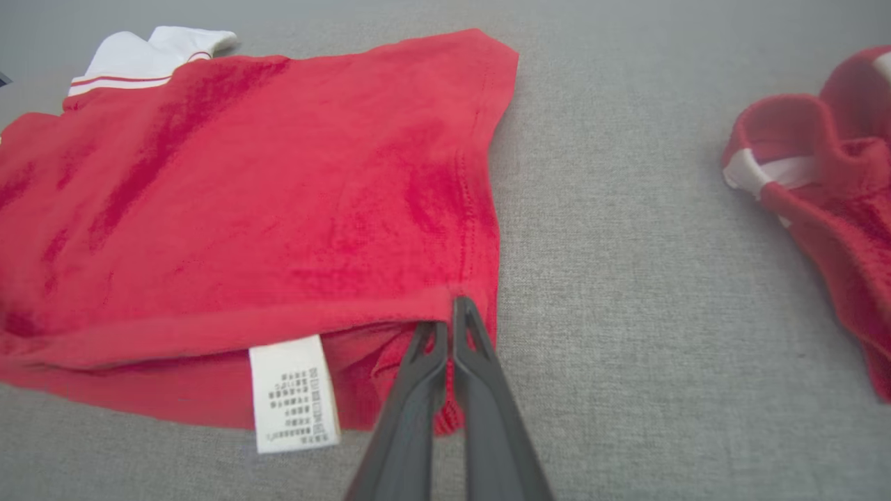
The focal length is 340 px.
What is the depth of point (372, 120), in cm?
20.4
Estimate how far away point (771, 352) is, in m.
0.127
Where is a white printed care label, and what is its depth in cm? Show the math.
Position in the image: (294, 392)
Endpoints: (253, 401), (332, 389)
Size in the image = sqrt((332 - 253)^2 + (401 - 389)^2) = 80 px
True size: about 2.4 cm
Depth = focal length * true size / size in the image = 340 * 2.4 / 80 = 10.2 cm
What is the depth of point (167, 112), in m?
0.218
